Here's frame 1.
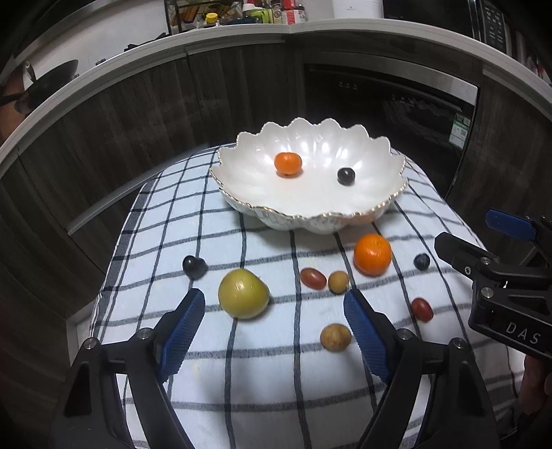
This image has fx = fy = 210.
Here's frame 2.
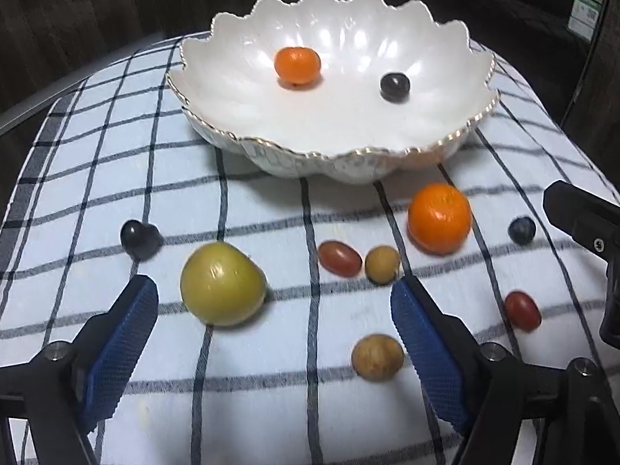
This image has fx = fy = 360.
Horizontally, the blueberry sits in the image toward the right.
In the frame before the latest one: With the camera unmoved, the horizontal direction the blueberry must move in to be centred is left.
